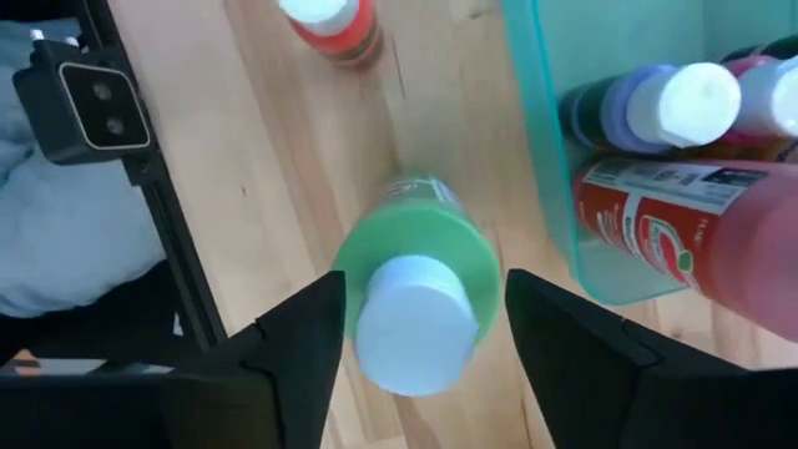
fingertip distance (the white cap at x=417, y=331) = 2 cm.
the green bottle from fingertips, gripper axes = Left by 1 cm; up by 1 cm; back by 1 cm.
